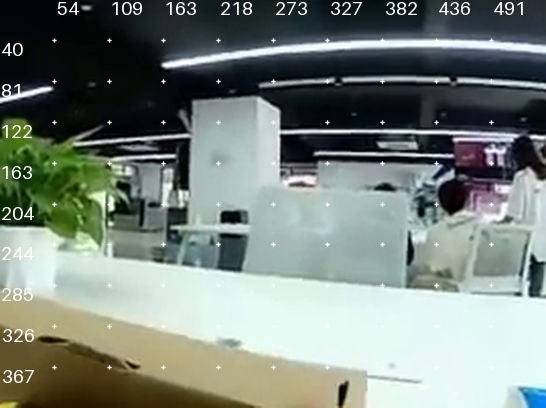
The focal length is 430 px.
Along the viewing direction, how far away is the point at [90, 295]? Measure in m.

0.74

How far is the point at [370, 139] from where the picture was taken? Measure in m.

5.85

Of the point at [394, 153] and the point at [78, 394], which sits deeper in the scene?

point at [394, 153]

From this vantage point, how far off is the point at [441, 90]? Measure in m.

5.23

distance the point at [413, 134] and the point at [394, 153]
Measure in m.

0.38

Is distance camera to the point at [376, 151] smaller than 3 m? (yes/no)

no

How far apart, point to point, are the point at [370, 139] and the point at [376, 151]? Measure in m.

0.19

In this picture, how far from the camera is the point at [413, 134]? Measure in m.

5.73

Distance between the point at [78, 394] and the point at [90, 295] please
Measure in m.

0.71

